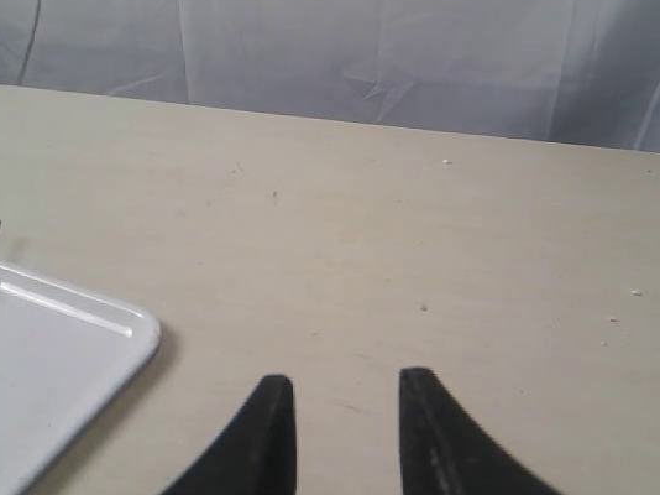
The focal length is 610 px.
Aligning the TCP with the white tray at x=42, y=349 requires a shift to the left.
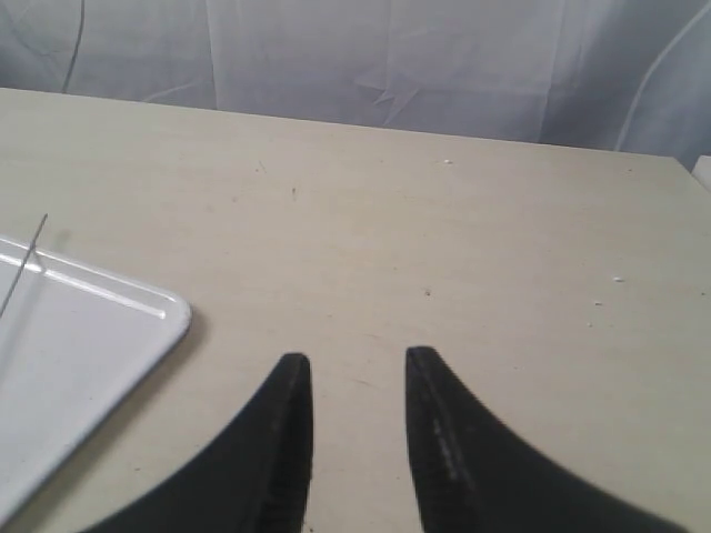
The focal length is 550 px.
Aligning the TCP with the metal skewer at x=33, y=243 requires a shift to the left.
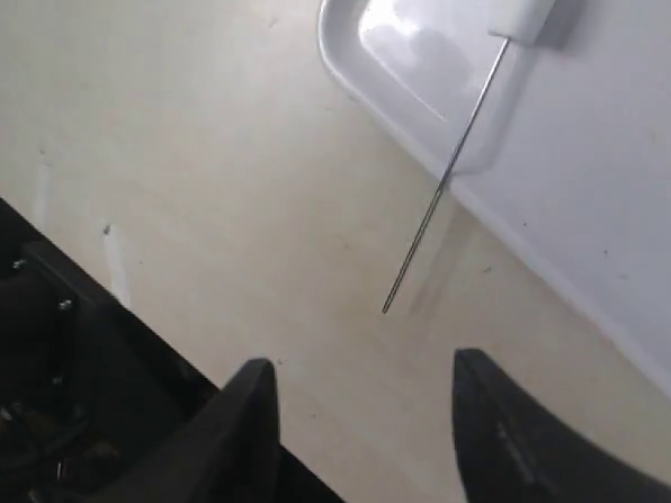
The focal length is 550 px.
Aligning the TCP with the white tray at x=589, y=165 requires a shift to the right.
